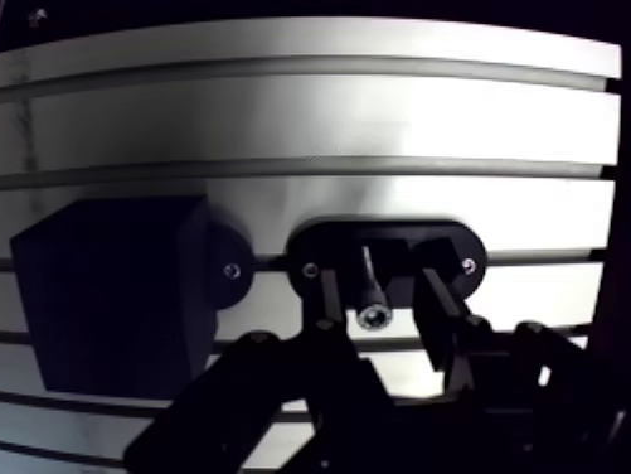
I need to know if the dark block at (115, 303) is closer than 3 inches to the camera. No.
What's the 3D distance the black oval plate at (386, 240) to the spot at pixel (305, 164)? 2.2 inches.
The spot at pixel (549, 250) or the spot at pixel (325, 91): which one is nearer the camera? The spot at pixel (325, 91).
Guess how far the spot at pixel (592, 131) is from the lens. 9.2 inches.
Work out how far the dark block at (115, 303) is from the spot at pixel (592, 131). 10.0 inches.
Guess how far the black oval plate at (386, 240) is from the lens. 9.3 inches.
